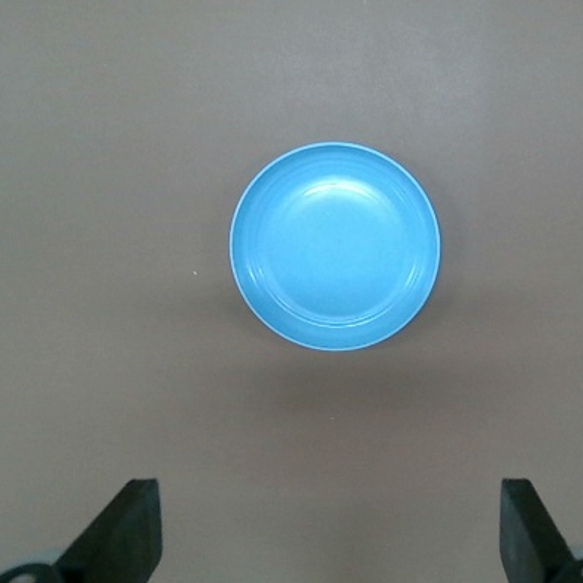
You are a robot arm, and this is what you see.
| gripper tip distance to the blue plate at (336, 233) (centimetres) | 40.4 |
